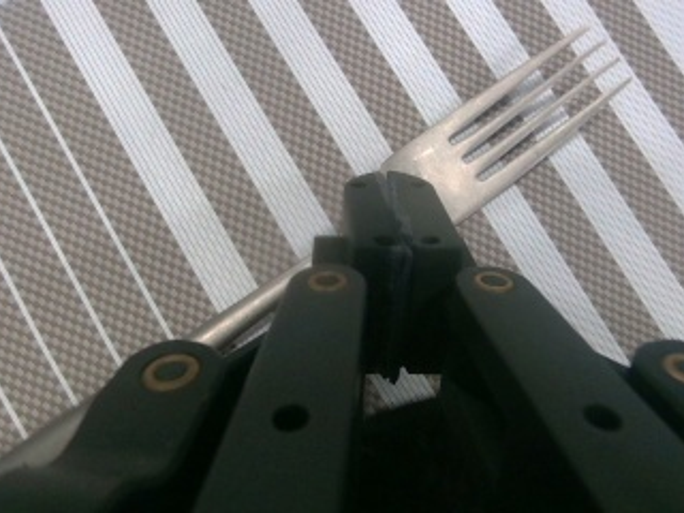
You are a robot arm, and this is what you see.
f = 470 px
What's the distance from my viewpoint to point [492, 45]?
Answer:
About 0.121 m
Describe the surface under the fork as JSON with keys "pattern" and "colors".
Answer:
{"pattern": "striped, with a woven look", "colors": ["white", "greyish brown"]}
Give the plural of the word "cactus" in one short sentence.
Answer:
The plural of "cactus" is "cacti" or "cactuses".
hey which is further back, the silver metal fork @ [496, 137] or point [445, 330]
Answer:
The silver metal fork @ [496, 137]
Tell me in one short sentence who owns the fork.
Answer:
The photo can't show who owns the fork.
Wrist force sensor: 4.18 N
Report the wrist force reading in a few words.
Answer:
4.18 N
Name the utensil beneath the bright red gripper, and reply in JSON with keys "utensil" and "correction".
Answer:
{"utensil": "fork", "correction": "The gripper is black, not bright red."}
